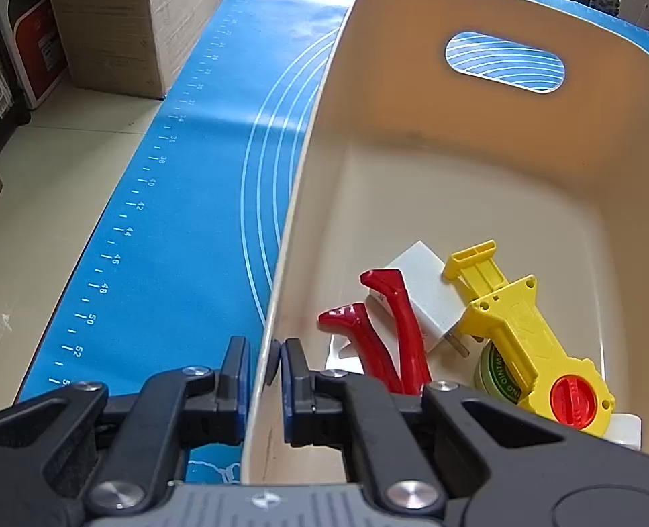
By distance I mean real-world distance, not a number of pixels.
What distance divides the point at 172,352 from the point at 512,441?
0.643 feet

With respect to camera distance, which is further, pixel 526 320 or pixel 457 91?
pixel 457 91

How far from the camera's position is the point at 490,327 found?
0.736ft

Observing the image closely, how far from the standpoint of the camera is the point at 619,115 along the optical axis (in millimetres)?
275

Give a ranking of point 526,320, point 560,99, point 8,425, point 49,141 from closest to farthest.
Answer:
point 8,425 < point 526,320 < point 560,99 < point 49,141

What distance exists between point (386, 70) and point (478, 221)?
110 mm

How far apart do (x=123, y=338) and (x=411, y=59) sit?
0.763 feet

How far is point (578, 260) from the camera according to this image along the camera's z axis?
0.971 feet

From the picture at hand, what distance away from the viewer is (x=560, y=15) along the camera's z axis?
25.0cm

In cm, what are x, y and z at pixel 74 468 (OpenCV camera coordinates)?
(-3.9, 3.4, 6.8)

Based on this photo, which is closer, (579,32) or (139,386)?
(139,386)

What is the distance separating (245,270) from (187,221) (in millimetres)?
48

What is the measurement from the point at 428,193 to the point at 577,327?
0.126 metres

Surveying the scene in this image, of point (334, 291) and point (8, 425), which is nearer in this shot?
point (8, 425)

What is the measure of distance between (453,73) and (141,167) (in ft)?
0.685

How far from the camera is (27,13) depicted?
0.793m

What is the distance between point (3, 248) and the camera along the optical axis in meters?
0.757

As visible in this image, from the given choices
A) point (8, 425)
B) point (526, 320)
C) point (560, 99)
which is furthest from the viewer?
point (560, 99)

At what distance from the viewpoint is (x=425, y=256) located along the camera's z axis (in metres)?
0.253

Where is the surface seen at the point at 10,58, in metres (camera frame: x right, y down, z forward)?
(-0.635, -0.416, 0.812)

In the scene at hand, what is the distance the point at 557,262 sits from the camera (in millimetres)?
294

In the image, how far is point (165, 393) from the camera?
0.089m

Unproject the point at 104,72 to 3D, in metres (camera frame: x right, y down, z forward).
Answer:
(-0.471, -0.412, 0.950)
